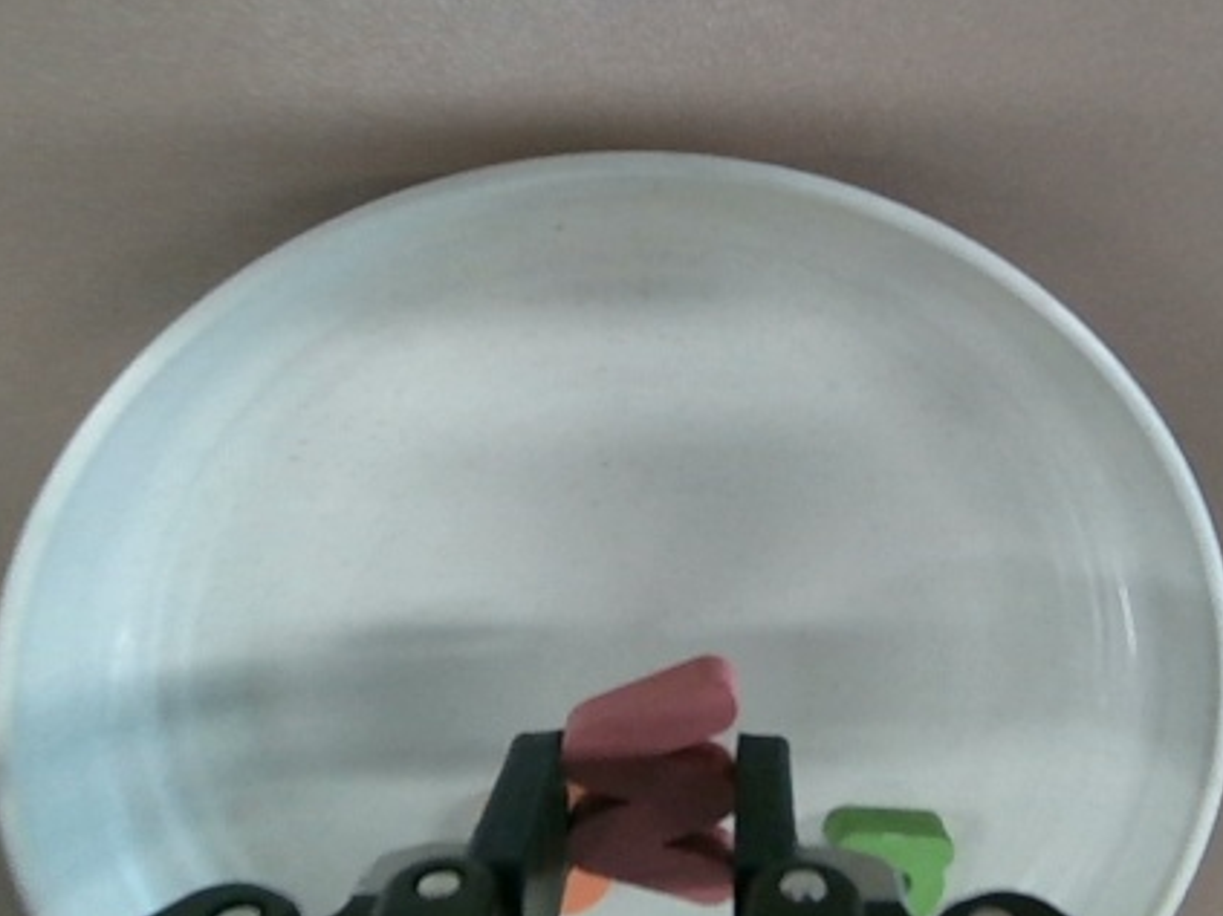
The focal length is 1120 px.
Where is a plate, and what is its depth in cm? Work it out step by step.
Pixel: (553, 429)
Edge pixels: (19, 553), (1218, 557)
Apparent span = sqrt((1218 - 19)**2 + (557 - 553)**2) = 1199 px
Actual span ~ 18.1 cm
Depth = focal length * actual span / apparent span = 1120 * 18.1 / 1199 = 16.9 cm
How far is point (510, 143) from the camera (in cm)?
17.6
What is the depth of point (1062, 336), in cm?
16.7
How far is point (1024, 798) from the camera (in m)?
0.21
